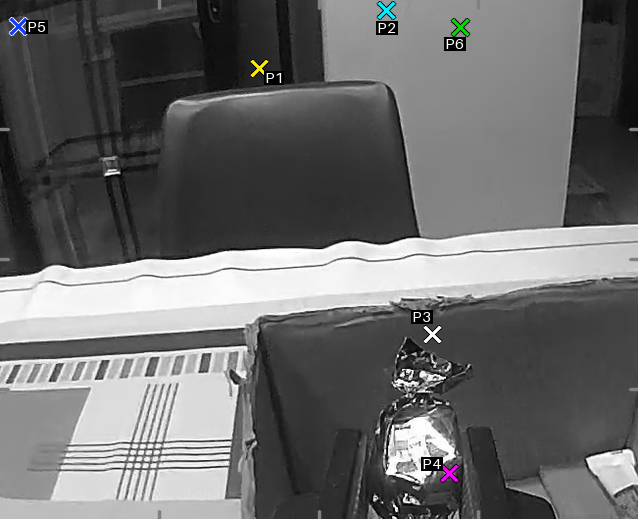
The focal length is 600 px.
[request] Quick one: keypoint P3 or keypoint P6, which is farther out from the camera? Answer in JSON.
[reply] {"result": "keypoint P6"}
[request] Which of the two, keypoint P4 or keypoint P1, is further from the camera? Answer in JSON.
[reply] {"result": "keypoint P1"}
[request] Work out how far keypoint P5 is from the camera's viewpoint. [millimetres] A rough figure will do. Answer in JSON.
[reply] {"result_mm": 1359}
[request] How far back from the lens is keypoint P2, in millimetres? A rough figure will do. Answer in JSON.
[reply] {"result_mm": 1236}
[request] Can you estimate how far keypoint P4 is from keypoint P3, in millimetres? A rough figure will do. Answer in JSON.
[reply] {"result_mm": 201}
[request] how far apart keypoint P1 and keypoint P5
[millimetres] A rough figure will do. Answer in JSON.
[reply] {"result_mm": 669}
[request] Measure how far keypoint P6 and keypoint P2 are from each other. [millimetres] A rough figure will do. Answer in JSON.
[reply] {"result_mm": 169}
